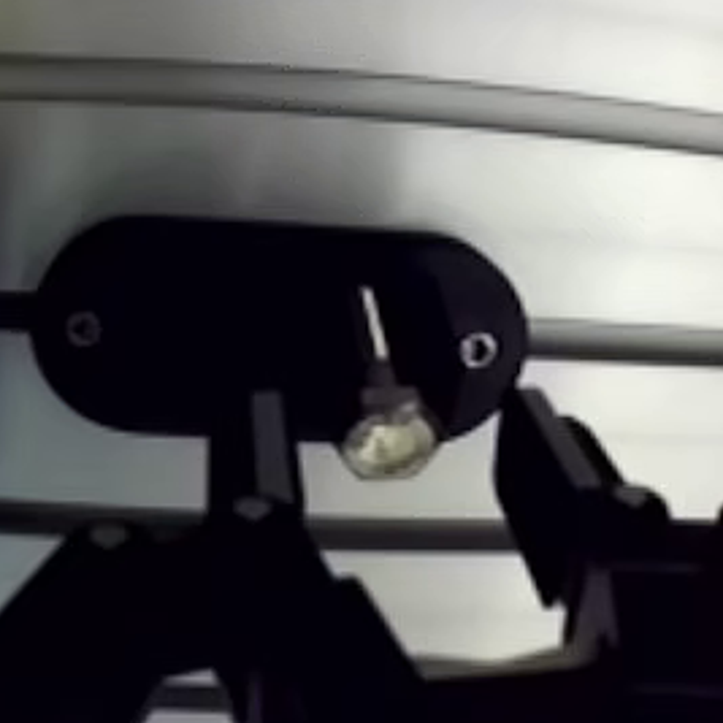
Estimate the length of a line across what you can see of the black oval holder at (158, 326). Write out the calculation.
True size ~ 10.5 cm
Edge pixels: (27, 316), (527, 346)
Size in the image = sqrt((527 - 27)**2 + (346 - 316)**2) = 501 px
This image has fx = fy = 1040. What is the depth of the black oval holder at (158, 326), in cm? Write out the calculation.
Depth = focal length * true size / size in the image = 1040 * 10.5 / 501 = 21.8 cm
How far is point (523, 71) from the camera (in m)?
0.206
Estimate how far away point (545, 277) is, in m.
0.220
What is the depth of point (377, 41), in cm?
20.5
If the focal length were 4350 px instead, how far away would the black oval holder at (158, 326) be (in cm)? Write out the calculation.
Depth = focal length * true size / size in the image = 4350 * 10.5 / 501 = 91.2 cm
